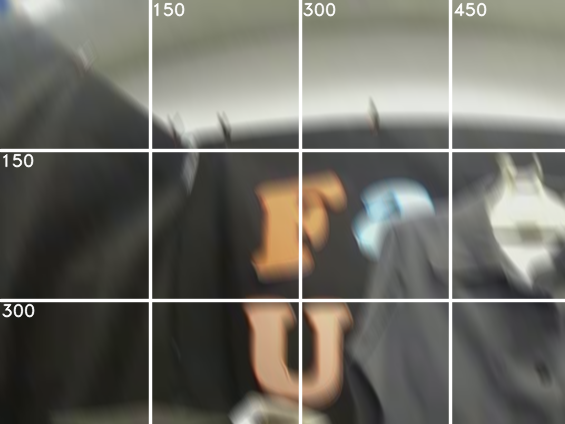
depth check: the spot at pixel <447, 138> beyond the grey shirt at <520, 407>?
Yes
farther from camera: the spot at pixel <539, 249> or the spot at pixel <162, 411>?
That's the spot at pixel <162, 411>.
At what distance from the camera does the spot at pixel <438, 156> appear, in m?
The spot at pixel <438, 156> sits about 1.26 m away.
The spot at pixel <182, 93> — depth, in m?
The depth is 2.52 m.
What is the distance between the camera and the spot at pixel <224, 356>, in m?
That's 1.23 m.
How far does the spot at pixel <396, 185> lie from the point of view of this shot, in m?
Approximately 1.25 m.
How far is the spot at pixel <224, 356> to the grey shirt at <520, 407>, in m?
It's about 1.04 m.
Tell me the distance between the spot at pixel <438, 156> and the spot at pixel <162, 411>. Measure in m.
Around 1.16 m.
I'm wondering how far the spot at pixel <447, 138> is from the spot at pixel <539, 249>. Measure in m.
That's roughly 0.95 m.
